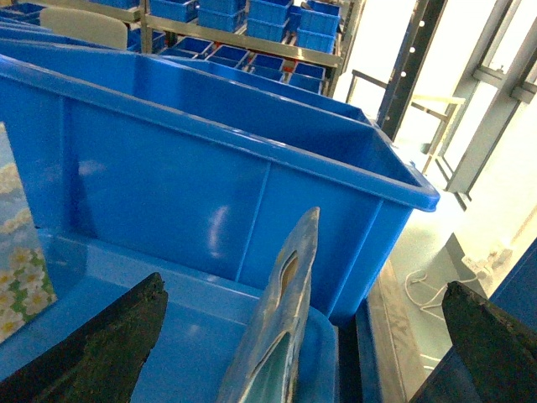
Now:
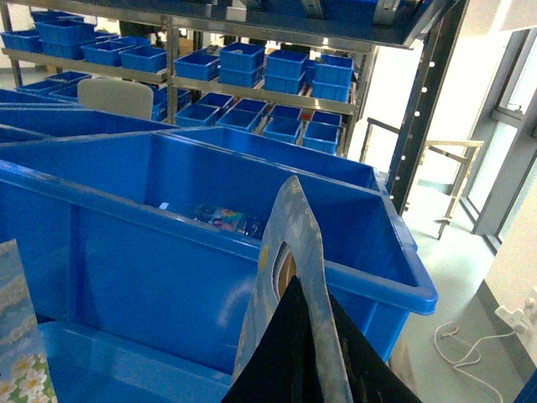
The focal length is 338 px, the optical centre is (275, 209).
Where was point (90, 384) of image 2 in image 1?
[88, 288]
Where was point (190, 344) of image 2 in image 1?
[189, 251]
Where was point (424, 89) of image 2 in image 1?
[421, 22]
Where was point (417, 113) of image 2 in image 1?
[412, 49]
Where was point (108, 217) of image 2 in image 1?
[104, 112]
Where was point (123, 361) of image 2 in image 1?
[121, 267]
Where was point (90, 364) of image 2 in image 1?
[86, 271]
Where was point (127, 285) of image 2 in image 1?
[124, 188]
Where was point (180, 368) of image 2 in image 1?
[180, 273]
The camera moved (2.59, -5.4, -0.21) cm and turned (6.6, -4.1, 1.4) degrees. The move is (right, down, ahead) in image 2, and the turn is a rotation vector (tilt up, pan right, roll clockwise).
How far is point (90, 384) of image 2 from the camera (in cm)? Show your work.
In image 1: (88, 288)
Lens distortion: small
Corrected for the turn = (88, 288) rotated by (-6.6, 4.1, -1.4) degrees = (115, 331)
Parallax in y = 331 − 384 = -53 px
Pixels from centre = 331 − 209 = 122 px
Depth = (focal length × move down − pixels from centre × move ahead) ÷ parallax = (338 × (-5.4) − 122 × (-0.21)) ÷ (-53) = (-1825.2 − (-25.62)) ÷ (-53) = -1799.58 ÷ (-53) = 34.0 cm
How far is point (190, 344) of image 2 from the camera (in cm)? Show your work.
In image 1: (189, 251)
Lens distortion: small
Corrected for the turn = (189, 251) rotated by (-6.6, 4.1, -1.4) degrees = (214, 292)
Parallax in y = 292 − 344 = -52 px
Pixels from centre = 292 − 209 = 83 px
Depth = (focal length × move down − pixels from centre × move ahead) ÷ parallax = (338 × (-5.4) − 83 × (-0.21)) ÷ (-52) = (-1825.2 − (-17.43)) ÷ (-52) = -1807.77 ÷ (-52) = 34.8 cm
